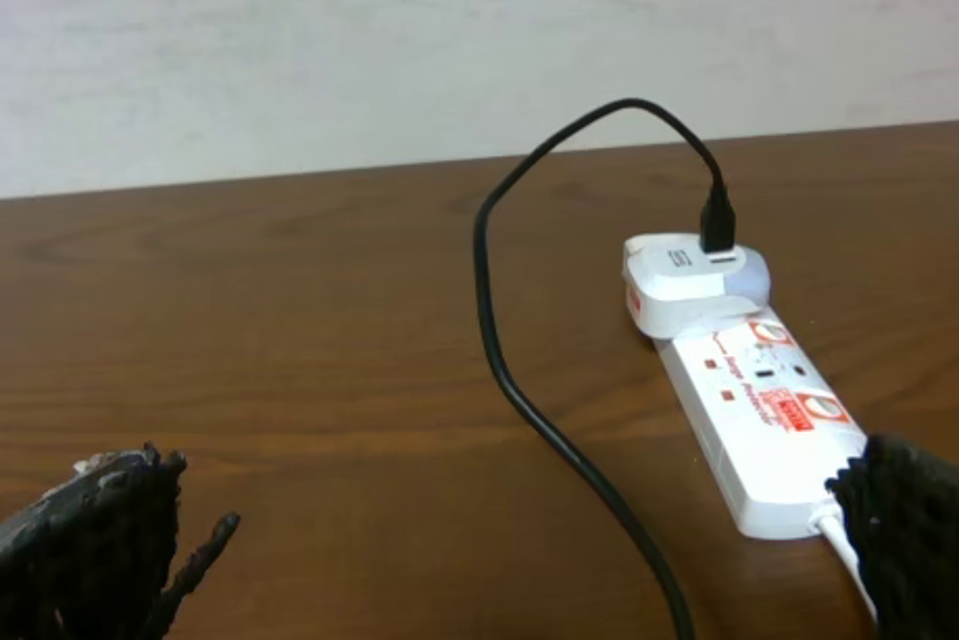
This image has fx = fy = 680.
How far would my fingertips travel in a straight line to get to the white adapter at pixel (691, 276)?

roughly 267 millimeters

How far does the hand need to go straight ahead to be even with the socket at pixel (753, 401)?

roughly 182 millimeters

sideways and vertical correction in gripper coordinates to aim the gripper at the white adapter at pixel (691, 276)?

right by 97 millimeters; down by 77 millimeters

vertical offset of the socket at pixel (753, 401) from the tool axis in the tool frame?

down by 114 millimeters

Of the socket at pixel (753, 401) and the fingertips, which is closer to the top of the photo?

the socket at pixel (753, 401)

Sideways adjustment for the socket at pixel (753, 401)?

right by 116 millimeters

